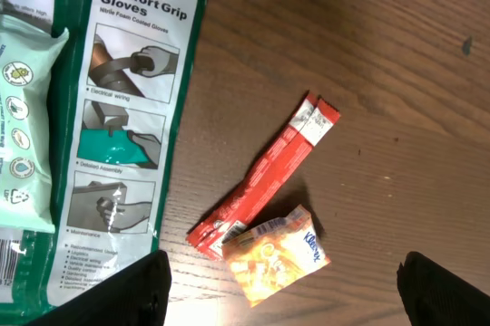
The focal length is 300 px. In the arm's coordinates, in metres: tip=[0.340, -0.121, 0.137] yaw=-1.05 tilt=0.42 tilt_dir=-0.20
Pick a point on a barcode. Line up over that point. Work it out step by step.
Barcode: at (4, 254)
Going straight down, the gripper lands at: (230, 179)
Offset right in the picture ≈ -0.148 m
Offset up in the picture ≈ -0.042 m
Picture right, in the arm's axes = (cos(yaw), sin(yaw)) = (cos(-1.05), sin(-1.05)) = (0.498, -0.867)
Picture up, in the arm's axes = (-sin(yaw), cos(yaw)) = (0.867, 0.498)
Move = offset right · picture right + offset up · picture up = -0.148 · (0.498, -0.867) + (-0.042) · (0.867, 0.498) = (-0.110, 0.107) m
Target = tip + move = (0.340, -0.121) + (-0.110, 0.107) = (0.230, -0.014) m
Length of the move = √((-0.110)² + 0.107²) = 0.153 m
Lined up before moving (within 0.02 m)? 0.153 ≥ 0.02, so no
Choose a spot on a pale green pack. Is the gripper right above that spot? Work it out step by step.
Pale green pack: at (25, 50)
Going straight down, the gripper lands at: (230, 179)
Offset right in the picture ≈ -0.112 m
Offset up in the picture ≈ 0.083 m
Picture right, in the arm's axes = (cos(yaw), sin(yaw)) = (cos(-1.05), sin(-1.05)) = (0.498, -0.867)
Picture up, in the arm's axes = (-sin(yaw), cos(yaw)) = (0.867, 0.498)
Move = offset right · picture right + offset up · picture up = -0.112 · (0.498, -0.867) + 0.083 · (0.867, 0.498) = (0.016, 0.138) m
Target = tip + move = (0.340, -0.121) + (0.016, 0.138) = (0.356, 0.017) m
Length of the move = √(0.016² + 0.138²) = 0.139 m
Lined up (within 0.02 m)? 0.139 ≥ 0.02, so no
